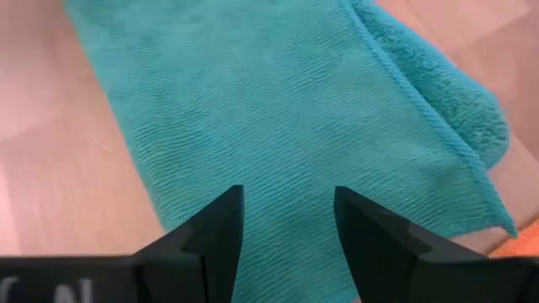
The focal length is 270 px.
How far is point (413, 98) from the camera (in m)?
0.125
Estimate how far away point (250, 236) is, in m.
0.114
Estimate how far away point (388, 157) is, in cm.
11.7
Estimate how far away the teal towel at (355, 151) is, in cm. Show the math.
True size ≈ 16.8 cm
Endpoints: (130, 151), (504, 151)
Apparent size = 504 − 130 = 374 px
Depth = focal length × true size / apparent size = 270 × 16.8 / 374 = 12.1 cm
